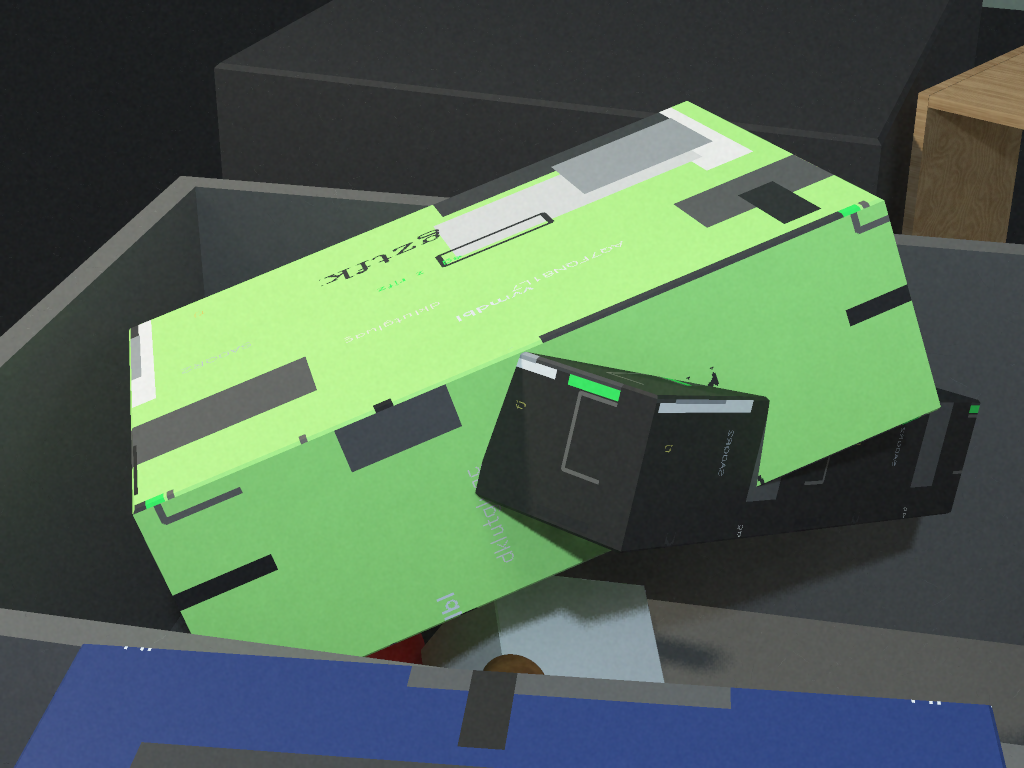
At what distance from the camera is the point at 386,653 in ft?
1.906

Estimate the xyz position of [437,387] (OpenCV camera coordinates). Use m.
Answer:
(-0.018, 0.001, 0.414)

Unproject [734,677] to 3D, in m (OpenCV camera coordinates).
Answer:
(0.086, 0.114, 0.654)

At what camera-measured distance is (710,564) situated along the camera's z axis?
68.7cm

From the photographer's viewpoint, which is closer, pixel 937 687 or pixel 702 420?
pixel 702 420

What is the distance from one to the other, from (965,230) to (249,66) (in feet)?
2.064

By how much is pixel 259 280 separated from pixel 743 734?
310mm

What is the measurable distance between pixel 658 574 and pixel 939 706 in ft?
1.346

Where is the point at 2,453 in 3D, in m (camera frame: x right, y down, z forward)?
(-0.159, 0.022, 0.525)

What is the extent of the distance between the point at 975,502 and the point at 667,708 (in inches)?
15.57

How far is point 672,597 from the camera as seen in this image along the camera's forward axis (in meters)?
0.698

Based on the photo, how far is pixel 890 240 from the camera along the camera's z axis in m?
0.428

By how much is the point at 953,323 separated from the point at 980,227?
89.6 cm

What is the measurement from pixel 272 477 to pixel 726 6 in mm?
1288

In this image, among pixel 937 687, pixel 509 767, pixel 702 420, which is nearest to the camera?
pixel 509 767

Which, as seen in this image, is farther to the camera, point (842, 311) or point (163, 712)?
point (842, 311)

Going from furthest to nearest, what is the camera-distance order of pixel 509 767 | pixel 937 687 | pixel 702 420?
pixel 937 687
pixel 702 420
pixel 509 767

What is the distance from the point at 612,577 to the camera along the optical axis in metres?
0.700

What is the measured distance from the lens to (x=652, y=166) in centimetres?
51.4

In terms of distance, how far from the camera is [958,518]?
654mm

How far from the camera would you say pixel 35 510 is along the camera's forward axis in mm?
551

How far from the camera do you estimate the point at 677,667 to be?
25.96 inches

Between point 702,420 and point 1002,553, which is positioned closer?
point 702,420
